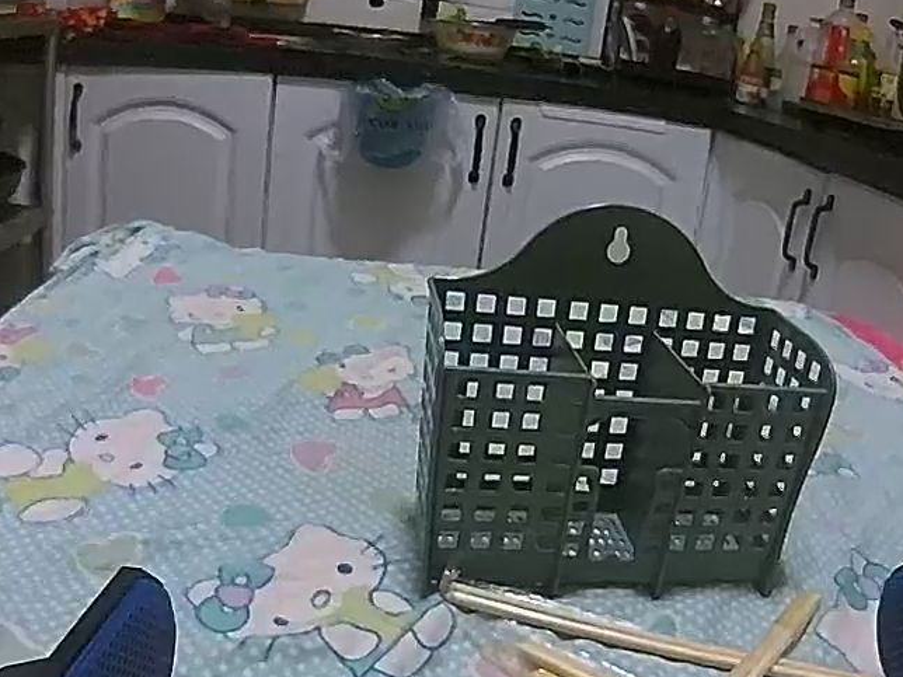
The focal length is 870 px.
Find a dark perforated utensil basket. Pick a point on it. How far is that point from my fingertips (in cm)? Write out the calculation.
Where the fingertips would meet: at (512, 572), depth ≈ 13.1 cm
Dark perforated utensil basket: at (541, 470), depth ≈ 35.5 cm
Ahead = object depth - fingertip depth = 35.5 - 13.1 = 22.4 cm
Right of the fingertips ≈ 1.2 cm
Down from the fingertips ≈ 1.6 cm
Distance = √(ahead² + right² + down²) = √(22.4² + 1.2² + 1.6²) = 22.5 cm
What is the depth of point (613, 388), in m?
0.42
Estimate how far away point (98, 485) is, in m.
0.39
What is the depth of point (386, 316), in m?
0.69
